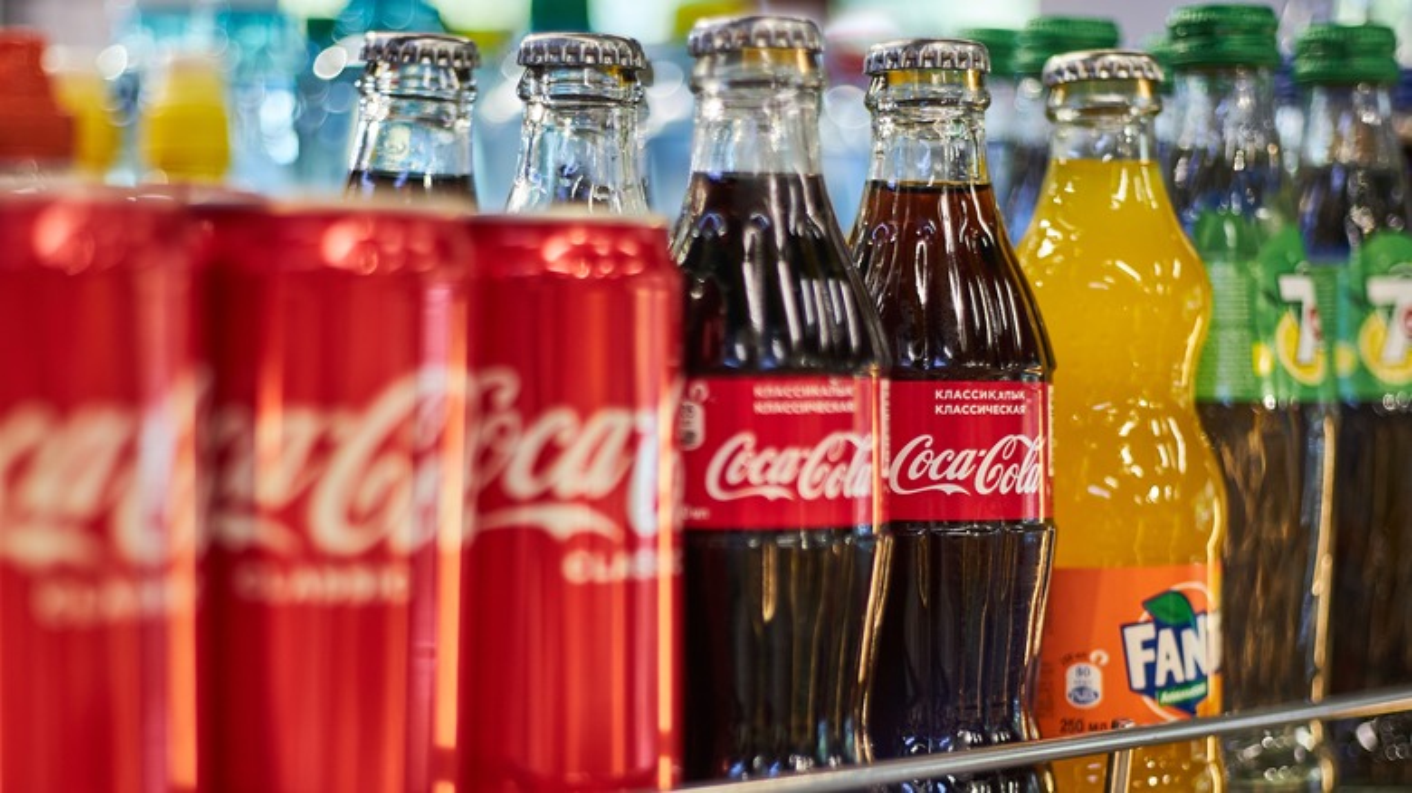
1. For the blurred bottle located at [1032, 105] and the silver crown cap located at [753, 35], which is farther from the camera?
the blurred bottle
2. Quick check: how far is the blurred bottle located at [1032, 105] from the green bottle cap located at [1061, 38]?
~5.7 centimeters
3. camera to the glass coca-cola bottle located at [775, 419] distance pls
~56.9 centimeters
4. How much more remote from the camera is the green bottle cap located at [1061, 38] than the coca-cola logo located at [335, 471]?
~27.2 centimeters
